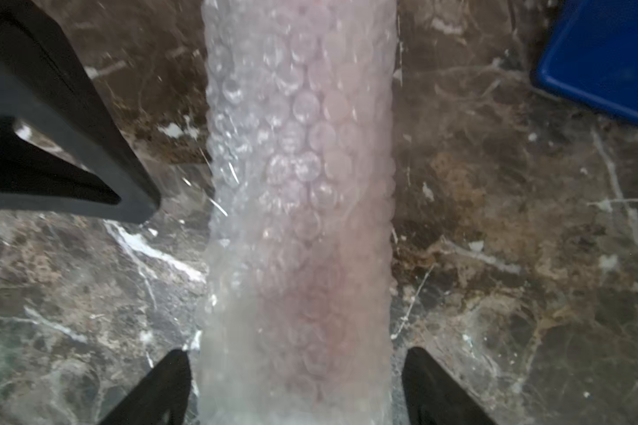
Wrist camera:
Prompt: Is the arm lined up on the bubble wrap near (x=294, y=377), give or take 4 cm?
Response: Yes

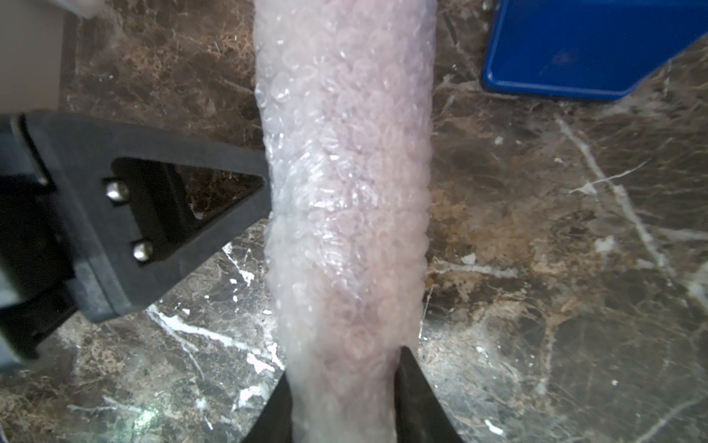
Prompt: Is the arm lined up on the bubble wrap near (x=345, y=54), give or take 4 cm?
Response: No

